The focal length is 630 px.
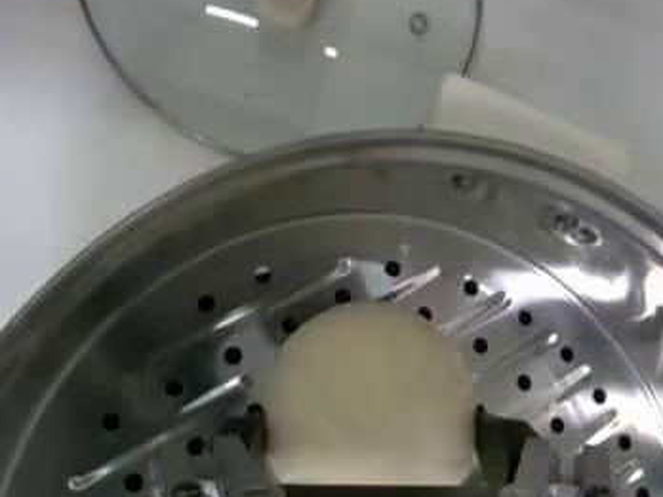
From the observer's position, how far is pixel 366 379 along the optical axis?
0.696 feet

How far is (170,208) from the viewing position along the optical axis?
7.05 inches

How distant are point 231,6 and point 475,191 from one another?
281 millimetres

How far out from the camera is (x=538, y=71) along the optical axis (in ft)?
1.58

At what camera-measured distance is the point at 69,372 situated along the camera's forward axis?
0.21 meters

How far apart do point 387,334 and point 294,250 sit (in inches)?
2.20

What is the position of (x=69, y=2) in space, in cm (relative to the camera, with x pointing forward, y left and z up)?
(42.6, 17.2, 16.1)

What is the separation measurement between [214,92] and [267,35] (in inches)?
2.26

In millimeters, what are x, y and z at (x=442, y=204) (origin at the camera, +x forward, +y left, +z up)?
(245, -43, 17)

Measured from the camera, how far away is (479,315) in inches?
10.42

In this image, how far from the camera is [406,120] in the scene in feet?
1.46

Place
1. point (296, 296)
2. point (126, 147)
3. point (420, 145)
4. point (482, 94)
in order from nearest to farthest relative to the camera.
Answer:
point (420, 145) < point (296, 296) < point (126, 147) < point (482, 94)

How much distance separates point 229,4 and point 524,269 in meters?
0.29

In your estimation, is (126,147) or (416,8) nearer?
(126,147)

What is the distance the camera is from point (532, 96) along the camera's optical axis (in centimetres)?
47.5

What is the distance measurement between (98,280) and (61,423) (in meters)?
0.07

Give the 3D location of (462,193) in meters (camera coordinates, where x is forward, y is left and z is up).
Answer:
(0.235, -0.048, 0.020)

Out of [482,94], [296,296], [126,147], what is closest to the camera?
[296,296]

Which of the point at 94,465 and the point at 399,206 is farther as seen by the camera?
the point at 399,206

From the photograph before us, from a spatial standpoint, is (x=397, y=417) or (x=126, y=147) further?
(x=126, y=147)

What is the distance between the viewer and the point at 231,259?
24.5 centimetres

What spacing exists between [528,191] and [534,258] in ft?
0.14

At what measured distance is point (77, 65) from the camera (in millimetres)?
417
